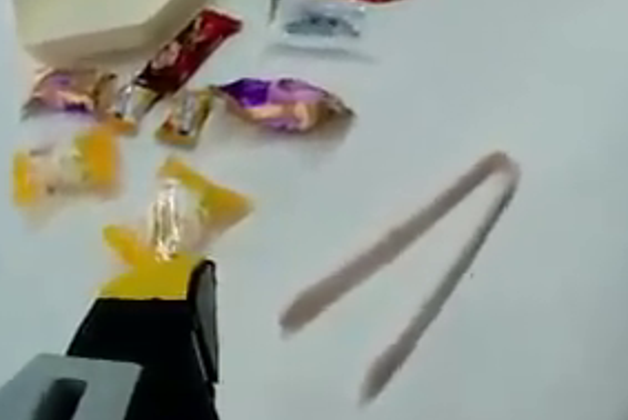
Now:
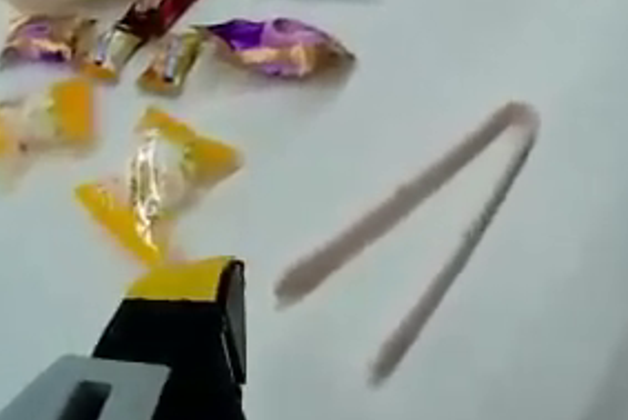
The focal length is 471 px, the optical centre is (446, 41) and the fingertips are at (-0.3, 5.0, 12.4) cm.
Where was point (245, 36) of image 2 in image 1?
[253, 94]
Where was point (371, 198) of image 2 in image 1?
[365, 240]
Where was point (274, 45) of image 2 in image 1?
[279, 102]
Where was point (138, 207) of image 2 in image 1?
[160, 246]
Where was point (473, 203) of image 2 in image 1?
[457, 242]
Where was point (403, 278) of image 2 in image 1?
[391, 309]
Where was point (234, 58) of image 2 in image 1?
[243, 114]
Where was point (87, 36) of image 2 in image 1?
[108, 90]
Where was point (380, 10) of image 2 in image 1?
[378, 68]
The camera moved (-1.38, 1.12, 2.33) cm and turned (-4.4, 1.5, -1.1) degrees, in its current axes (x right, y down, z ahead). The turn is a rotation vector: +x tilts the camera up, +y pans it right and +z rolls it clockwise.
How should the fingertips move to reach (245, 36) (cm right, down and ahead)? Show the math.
Same point in image 1: (253, 94)
Lens distortion: too large to triangulate
Estimated depth ≈ 22.4 cm
Right of the camera ≈ -10.2 cm
Down from the camera ≈ -0.2 cm
From the fingertips = (right, down, depth) − fingertips = (-10.2, -0.2, 22.4) − (-0.3, 5.0, 12.4) = (-9.9, -5.2, 10.0) cm
Would the fingertips close on that exact spot? no
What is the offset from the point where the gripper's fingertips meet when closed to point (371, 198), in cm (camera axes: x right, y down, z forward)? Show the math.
Same point in image 1: (365, 240)
Lens distortion: too large to triangulate
Estimated depth ≈ 19.1 cm
Right of the camera ≈ -3.2 cm
Down from the camera ≈ 6.7 cm
From the fingertips = (right, down, depth) − fingertips = (-3.2, 6.7, 19.1) − (-0.3, 5.0, 12.4) = (-2.9, 1.7, 6.7) cm
Would the fingertips close on that exact spot? no
